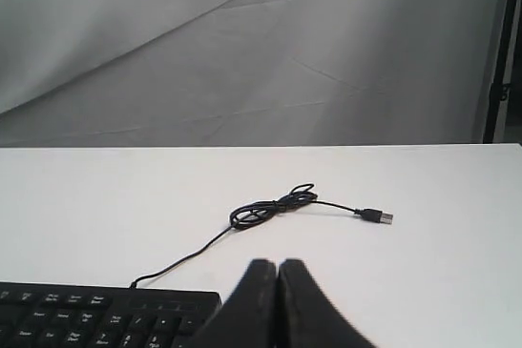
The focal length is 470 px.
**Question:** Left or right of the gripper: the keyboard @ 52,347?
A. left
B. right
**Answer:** A.

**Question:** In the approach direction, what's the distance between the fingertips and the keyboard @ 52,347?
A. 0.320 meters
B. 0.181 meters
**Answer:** B.

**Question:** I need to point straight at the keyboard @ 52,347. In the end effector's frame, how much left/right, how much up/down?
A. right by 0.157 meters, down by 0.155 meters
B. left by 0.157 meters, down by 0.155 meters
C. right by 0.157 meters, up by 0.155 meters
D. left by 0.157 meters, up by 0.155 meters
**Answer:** B.

